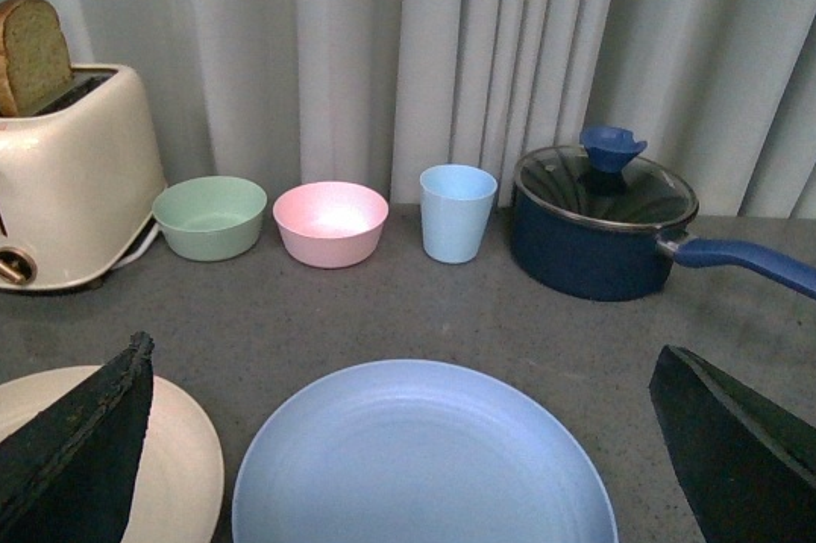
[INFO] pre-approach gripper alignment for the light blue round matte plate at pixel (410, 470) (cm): 3 right and 27 down
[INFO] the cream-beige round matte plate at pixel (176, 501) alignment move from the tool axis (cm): 11 left and 26 down
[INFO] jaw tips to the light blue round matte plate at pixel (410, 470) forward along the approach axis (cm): 19
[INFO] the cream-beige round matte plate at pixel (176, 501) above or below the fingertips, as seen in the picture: below
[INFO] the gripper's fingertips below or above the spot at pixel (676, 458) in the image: above
